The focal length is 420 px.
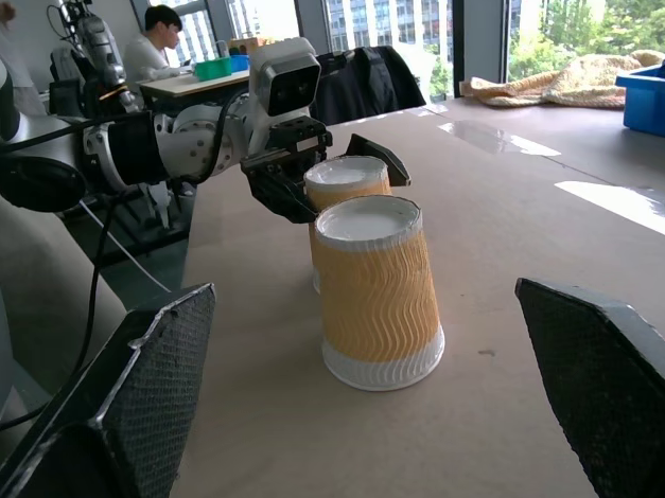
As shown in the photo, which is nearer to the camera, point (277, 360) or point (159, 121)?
point (277, 360)

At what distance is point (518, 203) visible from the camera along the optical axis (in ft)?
1.239

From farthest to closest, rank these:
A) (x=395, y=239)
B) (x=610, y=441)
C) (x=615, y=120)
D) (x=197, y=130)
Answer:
(x=615, y=120) → (x=197, y=130) → (x=395, y=239) → (x=610, y=441)

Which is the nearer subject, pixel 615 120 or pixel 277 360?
pixel 277 360

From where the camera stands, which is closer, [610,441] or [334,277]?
[610,441]

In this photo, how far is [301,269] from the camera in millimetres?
335

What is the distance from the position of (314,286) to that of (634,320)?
0.829 feet

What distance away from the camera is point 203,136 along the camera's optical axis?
1.240 feet

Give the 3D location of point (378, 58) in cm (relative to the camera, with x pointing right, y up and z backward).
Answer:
(11.6, 48.8, -107.6)

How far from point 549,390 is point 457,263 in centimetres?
23.1

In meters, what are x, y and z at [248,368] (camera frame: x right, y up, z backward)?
(-0.051, -0.073, -0.256)

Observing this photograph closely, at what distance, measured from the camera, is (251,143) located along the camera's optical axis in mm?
345

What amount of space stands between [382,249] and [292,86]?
6.56 inches

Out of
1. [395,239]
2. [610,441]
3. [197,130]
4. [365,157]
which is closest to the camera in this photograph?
[610,441]

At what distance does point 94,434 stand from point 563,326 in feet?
0.271

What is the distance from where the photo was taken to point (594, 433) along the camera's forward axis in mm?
73

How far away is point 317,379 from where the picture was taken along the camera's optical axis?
0.779 feet

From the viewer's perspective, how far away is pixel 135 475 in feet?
0.203

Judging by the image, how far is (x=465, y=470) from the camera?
181 mm

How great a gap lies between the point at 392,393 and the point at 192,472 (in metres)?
0.106

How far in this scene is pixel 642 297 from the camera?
251 millimetres

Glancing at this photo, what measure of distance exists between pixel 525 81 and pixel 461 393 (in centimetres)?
67.3

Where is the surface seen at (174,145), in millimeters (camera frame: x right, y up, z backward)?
(-143, 93, -377)
